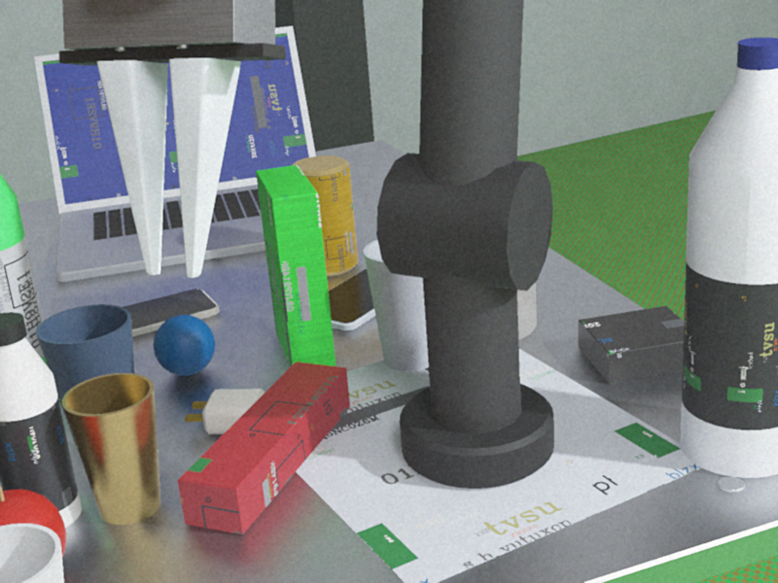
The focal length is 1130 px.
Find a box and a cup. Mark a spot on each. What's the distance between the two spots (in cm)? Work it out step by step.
Box: at (264, 448), depth ≈ 84.2 cm
Cup: at (118, 444), depth ≈ 80.0 cm
Difference across the image ≈ 9.9 cm
Depth difference = 84.2 - 80.0 = 4.2 cm
Straight-line distance = sqrt(difference across the image^2 + depth difference^2) = sqrt(9.9^2 + 4.2^2) = 10.8 cm
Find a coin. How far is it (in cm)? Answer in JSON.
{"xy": [731, 484], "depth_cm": 81.9}
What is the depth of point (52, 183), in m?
3.367
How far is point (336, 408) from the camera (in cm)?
94.4
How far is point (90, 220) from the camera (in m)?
1.459
